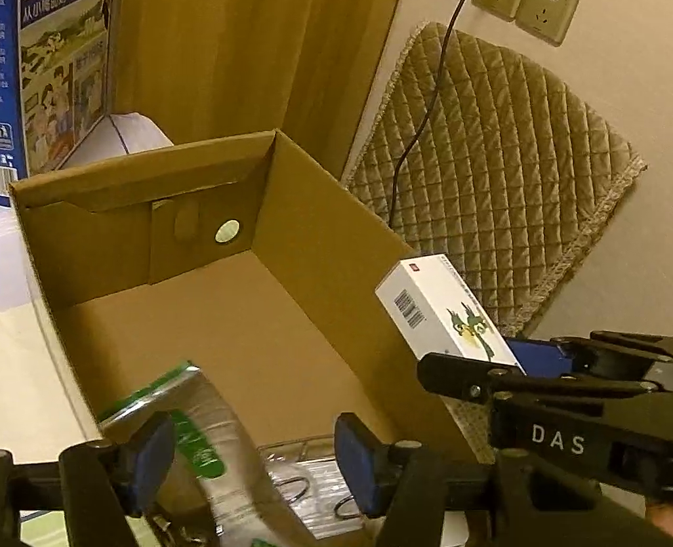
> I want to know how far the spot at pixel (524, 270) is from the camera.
67.9 cm
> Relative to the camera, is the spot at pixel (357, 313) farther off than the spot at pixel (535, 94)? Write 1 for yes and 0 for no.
0
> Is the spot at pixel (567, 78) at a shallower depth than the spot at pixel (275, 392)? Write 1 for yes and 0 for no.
0
